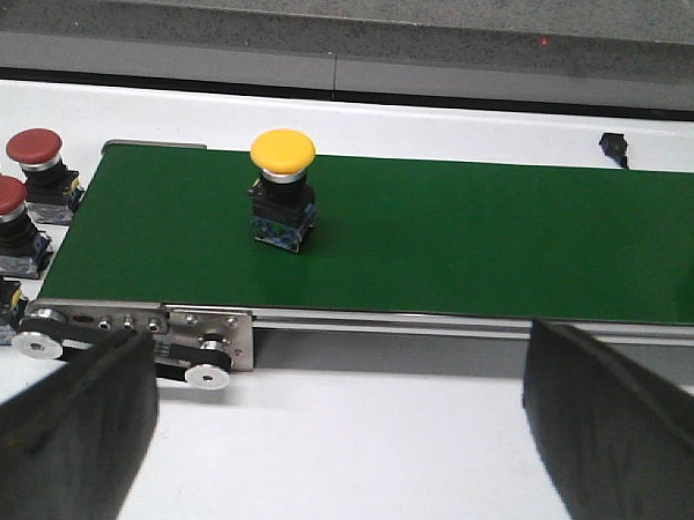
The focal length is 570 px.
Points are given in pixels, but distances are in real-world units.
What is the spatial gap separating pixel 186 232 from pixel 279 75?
0.28 m

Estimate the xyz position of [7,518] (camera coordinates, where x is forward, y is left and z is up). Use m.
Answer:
(0.065, 0.038, -0.029)

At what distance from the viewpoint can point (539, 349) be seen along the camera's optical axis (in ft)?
0.35

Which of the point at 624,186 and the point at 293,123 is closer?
the point at 624,186

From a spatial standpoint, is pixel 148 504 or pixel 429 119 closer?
pixel 148 504

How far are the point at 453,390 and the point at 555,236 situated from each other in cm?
12.8

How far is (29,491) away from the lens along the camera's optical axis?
2.73 inches

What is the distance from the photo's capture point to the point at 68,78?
1.955ft

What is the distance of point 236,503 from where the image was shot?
0.34m

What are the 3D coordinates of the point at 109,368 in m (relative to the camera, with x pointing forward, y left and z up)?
(0.088, 0.036, -0.017)

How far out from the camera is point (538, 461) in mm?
367

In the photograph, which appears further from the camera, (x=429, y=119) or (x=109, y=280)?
(x=429, y=119)

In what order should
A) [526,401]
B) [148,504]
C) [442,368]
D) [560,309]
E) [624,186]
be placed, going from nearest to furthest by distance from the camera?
[526,401] < [148,504] < [560,309] < [442,368] < [624,186]

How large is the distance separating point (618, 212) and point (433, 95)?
0.851 ft

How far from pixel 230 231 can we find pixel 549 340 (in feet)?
0.99

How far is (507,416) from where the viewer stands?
1.263 ft

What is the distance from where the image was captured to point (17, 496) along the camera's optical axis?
67 mm

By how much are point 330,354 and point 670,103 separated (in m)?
0.48

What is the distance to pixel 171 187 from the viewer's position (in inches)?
15.89

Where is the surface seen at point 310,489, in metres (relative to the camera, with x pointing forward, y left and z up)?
(0.345, 0.022, -0.136)

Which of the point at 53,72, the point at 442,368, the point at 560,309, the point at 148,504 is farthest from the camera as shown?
the point at 53,72

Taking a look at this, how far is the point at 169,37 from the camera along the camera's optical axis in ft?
1.82
